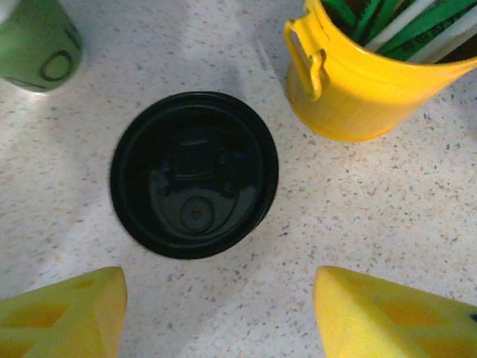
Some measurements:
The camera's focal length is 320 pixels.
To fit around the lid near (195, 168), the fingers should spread 0.092m.
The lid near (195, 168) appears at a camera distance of 0.188m.
